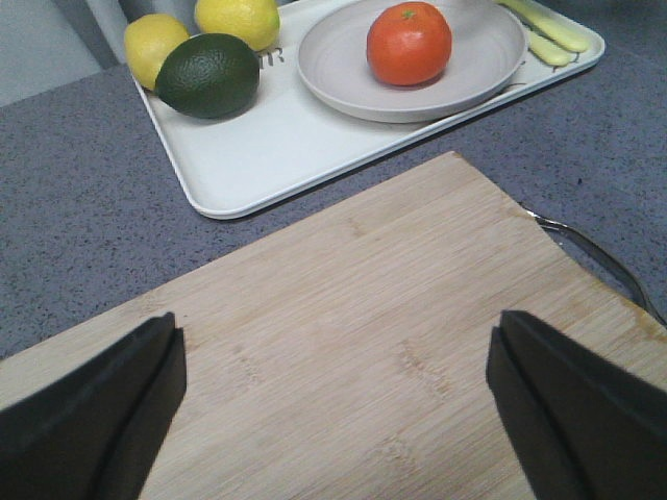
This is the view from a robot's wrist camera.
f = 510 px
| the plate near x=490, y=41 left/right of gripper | Right |
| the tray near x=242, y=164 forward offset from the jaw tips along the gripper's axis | 296 mm |
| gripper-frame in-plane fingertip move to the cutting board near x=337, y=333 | Right 4 mm / down 80 mm |
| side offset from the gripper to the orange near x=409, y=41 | Right 63 mm |
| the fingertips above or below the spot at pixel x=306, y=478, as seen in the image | Above |
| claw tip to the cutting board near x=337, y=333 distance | 165 mm |
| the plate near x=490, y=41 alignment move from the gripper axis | Right 151 mm / up 67 mm |
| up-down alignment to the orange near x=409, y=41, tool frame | Up 68 mm |
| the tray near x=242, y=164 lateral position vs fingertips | Left 67 mm |
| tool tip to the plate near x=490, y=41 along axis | 410 mm |
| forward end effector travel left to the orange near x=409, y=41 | 329 mm |
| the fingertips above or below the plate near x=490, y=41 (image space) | Below |
